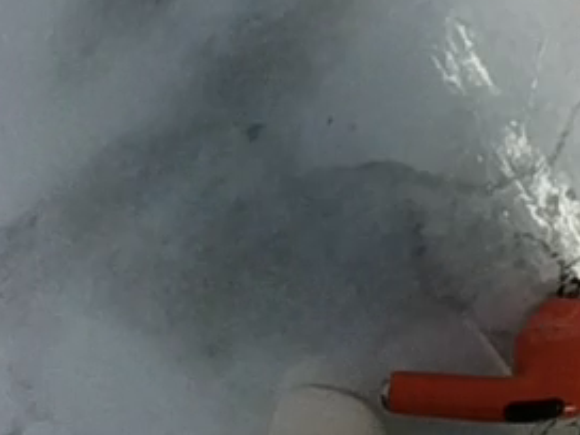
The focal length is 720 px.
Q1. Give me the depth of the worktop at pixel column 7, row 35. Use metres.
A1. 0.096 metres.

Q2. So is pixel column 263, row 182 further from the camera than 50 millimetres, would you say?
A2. Yes.

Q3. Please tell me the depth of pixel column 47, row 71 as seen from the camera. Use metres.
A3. 0.097 metres.

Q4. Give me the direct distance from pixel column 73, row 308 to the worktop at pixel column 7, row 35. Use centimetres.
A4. 4.1 centimetres.

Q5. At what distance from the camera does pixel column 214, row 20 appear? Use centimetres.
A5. 9.2 centimetres.

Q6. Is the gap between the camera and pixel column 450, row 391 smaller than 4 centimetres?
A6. No.

